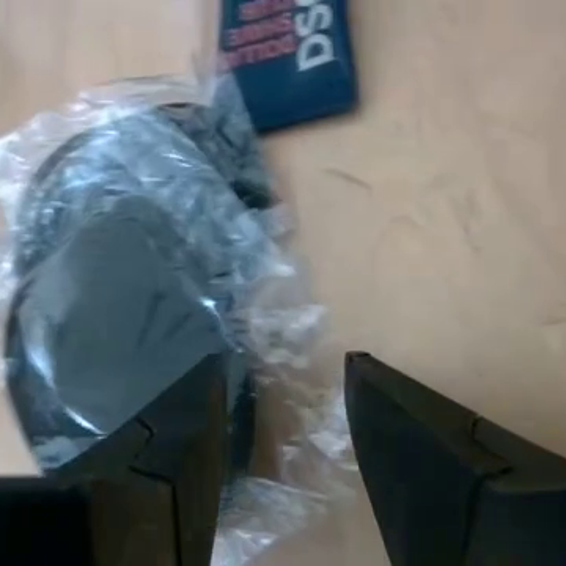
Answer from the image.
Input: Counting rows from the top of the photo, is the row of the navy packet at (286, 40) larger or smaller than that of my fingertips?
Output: smaller
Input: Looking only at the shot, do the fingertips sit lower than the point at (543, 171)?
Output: yes
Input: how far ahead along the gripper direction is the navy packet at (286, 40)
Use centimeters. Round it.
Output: around 5 cm
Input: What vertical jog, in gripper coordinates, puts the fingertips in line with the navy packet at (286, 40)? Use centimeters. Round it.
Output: up 7 cm
